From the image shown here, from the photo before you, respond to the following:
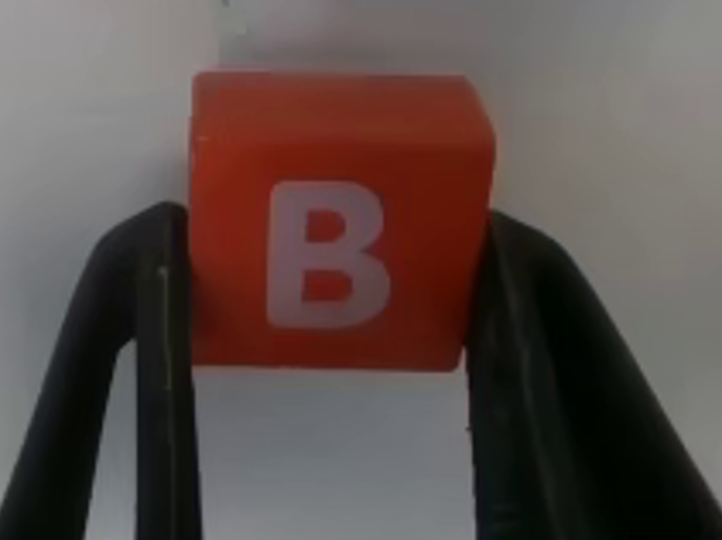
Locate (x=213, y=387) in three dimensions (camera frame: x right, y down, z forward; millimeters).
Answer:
(-23, 18, 169)

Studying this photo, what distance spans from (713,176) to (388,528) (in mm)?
78

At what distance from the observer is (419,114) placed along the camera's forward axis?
0.400ft

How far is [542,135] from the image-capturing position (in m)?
0.15

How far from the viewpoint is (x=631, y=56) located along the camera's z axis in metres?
0.15

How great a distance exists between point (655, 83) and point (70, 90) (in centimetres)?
7.6

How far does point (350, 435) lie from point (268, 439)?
0.52 inches

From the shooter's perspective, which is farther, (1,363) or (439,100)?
(1,363)

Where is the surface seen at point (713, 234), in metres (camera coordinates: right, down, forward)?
(0.049, -0.005, 0.164)

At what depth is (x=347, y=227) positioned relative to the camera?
119mm

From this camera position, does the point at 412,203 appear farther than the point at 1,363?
No

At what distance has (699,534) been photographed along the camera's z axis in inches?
3.44

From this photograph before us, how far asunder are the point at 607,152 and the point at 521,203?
0.52 inches

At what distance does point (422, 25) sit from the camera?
0.463 feet

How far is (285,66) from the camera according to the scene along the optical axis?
142mm

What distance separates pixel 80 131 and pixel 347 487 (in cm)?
7.6

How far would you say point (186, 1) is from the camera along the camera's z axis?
0.444ft

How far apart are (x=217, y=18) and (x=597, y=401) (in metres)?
0.07

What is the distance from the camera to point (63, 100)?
0.460 feet

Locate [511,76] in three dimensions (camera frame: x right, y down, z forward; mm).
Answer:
(19, -25, 147)
